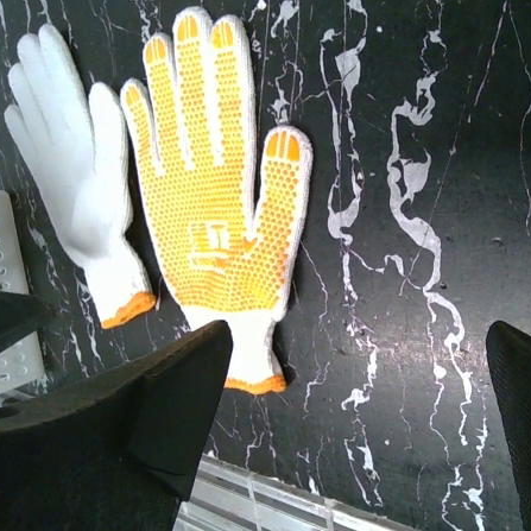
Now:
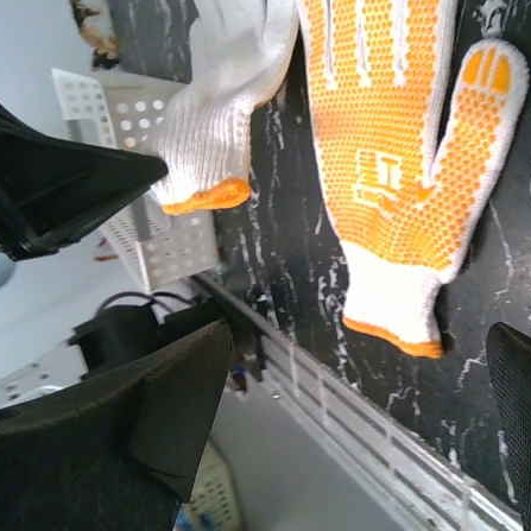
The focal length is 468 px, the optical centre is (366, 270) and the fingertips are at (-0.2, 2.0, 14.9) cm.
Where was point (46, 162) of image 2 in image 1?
out of view
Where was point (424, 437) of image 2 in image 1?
[284, 478]
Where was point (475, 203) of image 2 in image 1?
[290, 246]
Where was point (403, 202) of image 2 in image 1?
[233, 256]
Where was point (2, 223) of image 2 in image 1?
out of view
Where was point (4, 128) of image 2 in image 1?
out of view
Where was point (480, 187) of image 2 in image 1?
[292, 232]
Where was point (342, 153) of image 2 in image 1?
[175, 229]
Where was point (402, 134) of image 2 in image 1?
[225, 202]
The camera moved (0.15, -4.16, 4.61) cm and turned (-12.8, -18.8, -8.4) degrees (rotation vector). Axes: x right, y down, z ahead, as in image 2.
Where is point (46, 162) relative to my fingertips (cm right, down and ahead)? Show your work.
In image 1: out of view, so can't triangulate
Estimated depth ≈ 26.4 cm
Right of the camera ≈ -18.3 cm
Down from the camera ≈ -6.2 cm
From the fingertips = (right, down, depth) − fingertips = (-18.3, -6.2, 26.4) − (-0.2, 2.0, 14.9) = (-18.1, -8.2, 11.5) cm
If I closed now, would that point be between the fingertips? no
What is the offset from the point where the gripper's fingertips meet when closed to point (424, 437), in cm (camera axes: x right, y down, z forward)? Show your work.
In image 1: (284, 478)
Lens distortion: small
With the camera's turn undone = (284, 478) rotated by (12.8, 18.8, 8.4) degrees = (419, 358)
Parallax in y = 358 − 437 = -79 px
Pixels from centre = 358 − 270 = 88 px
Depth = (focal length × move down − pixels from centre × move ahead) / parallax = (468 × (-4.16) − 88 × 4.61) / (-79) = (-1946.88 − 405.68) / (-79) = -2352.56 / (-79) = 29.8 cm
Right of the camera = (x − centre x) × depth / focal length = (424 − 366) × 29.8 / 468 = 3.7 cm
Down from the camera = (y − centre y) × depth / focal length = (437 − 270) × 29.8 / 468 = 10.6 cm
From the fingertips = (right, down, depth) − fingertips = (3.7, 10.6, 29.8) − (-0.2, 2.0, 14.9) = (3.9, 8.6, 14.9) cm
If I closed now, would that point be between the fingertips? no
